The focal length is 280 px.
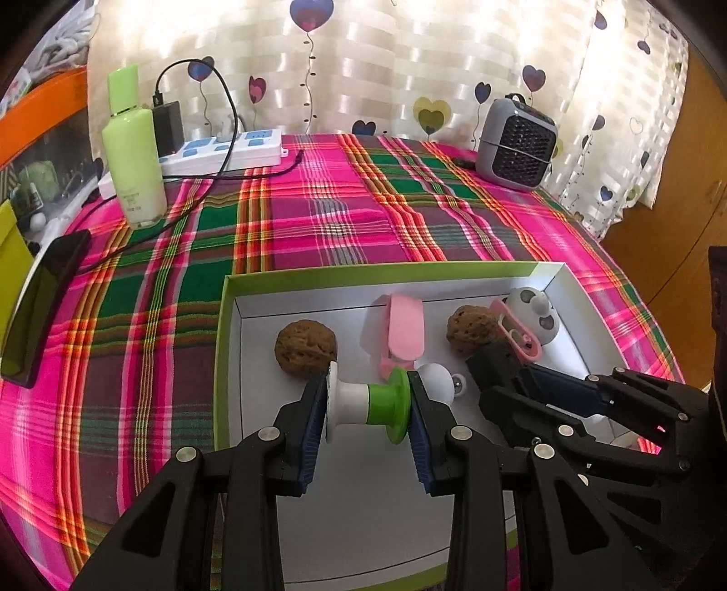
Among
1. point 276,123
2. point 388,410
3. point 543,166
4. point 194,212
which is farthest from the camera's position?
point 276,123

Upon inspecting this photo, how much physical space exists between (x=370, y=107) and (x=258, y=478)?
0.490 metres

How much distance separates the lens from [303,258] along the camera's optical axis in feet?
0.621

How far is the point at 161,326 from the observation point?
14.0 cm

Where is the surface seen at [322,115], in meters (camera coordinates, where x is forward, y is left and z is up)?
(0.369, 0.066, 0.311)

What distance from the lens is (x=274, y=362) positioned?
13.9 centimetres

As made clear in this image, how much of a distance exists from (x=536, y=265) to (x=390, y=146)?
30.1 cm

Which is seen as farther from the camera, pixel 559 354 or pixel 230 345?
pixel 559 354

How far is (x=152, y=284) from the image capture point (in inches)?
6.18

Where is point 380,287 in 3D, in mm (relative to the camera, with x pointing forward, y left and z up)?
(158, -9, 12)

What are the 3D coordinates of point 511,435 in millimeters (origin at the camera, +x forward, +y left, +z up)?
(105, -68, -58)

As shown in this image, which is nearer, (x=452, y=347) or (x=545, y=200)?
(x=452, y=347)

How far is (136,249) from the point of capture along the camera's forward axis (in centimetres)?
17.5

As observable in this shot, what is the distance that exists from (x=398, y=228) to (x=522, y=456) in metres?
0.196

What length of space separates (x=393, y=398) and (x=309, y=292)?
7.4 cm

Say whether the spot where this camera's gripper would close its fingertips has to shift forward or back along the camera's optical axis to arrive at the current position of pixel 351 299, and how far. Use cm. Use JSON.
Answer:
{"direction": "forward", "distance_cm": 3.0}

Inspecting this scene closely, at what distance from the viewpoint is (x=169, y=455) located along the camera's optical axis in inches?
3.85

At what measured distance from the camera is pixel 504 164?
31.1 cm

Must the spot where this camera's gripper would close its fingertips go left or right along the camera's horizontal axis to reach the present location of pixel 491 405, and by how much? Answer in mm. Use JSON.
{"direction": "right", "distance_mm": 62}

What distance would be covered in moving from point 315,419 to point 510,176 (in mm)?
393

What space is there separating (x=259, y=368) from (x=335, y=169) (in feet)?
0.802

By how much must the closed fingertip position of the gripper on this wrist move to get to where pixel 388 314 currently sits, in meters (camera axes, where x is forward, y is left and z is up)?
(0.013, -0.013, 0.032)

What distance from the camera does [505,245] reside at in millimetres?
241

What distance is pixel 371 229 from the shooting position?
0.221 m

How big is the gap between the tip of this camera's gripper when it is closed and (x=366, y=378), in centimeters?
1.1

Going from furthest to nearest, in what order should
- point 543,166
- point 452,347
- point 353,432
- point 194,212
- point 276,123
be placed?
point 276,123
point 543,166
point 194,212
point 452,347
point 353,432

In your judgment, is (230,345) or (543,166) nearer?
(230,345)
